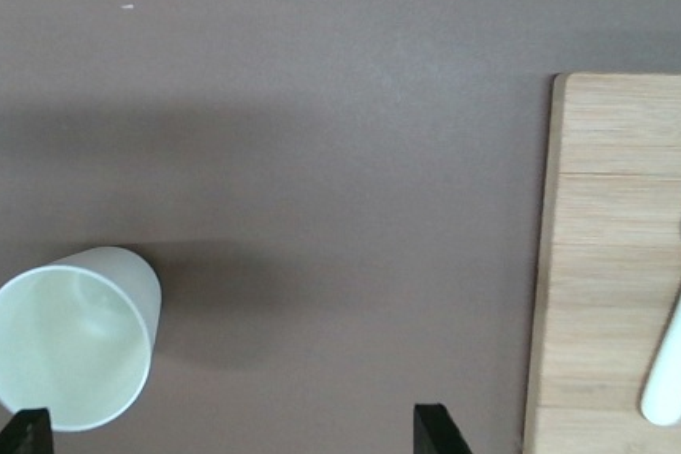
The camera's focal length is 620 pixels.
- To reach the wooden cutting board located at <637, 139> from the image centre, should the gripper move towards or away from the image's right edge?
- towards
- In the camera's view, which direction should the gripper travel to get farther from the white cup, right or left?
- right
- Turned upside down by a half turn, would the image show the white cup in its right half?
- yes
